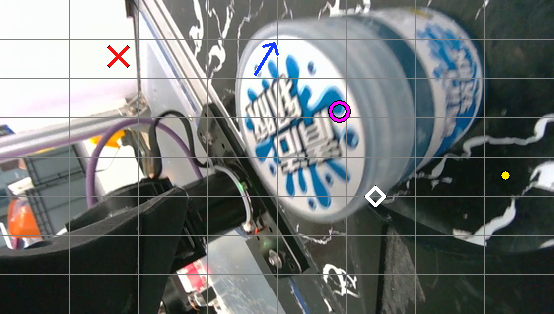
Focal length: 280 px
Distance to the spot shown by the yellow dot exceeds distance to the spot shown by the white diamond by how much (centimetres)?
2.3 cm

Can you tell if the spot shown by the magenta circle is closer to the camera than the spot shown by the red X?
Yes

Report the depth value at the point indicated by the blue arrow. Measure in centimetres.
8.2 cm

